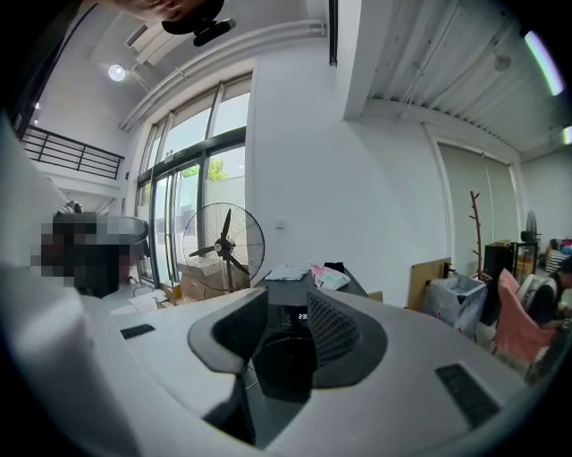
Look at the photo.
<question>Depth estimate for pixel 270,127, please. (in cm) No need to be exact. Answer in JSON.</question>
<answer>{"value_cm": 157}</answer>
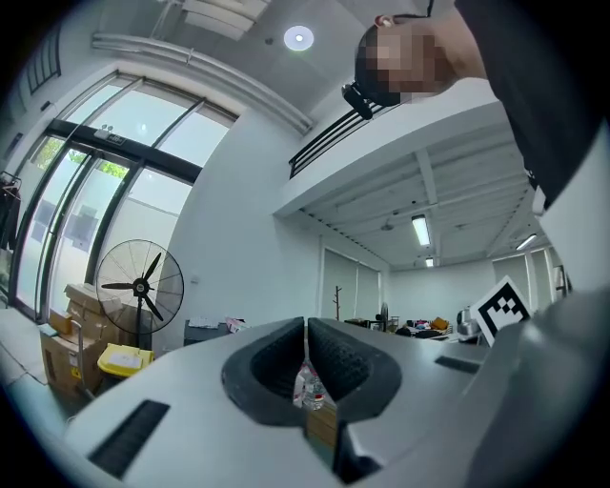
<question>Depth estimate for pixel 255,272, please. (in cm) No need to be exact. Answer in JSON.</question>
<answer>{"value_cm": 208}</answer>
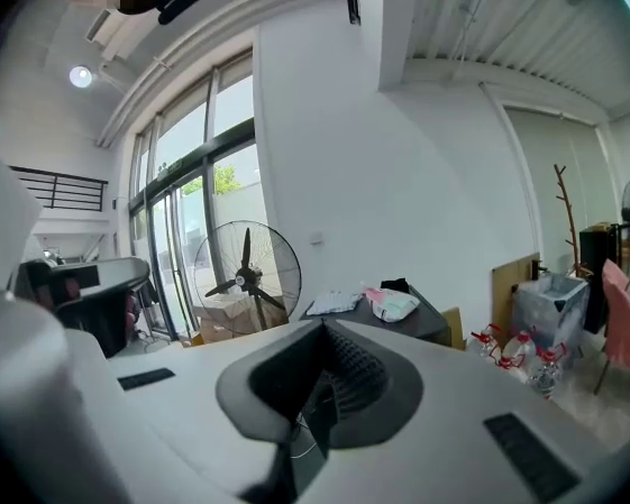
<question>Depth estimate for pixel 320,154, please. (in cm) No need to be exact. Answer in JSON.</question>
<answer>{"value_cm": 138}</answer>
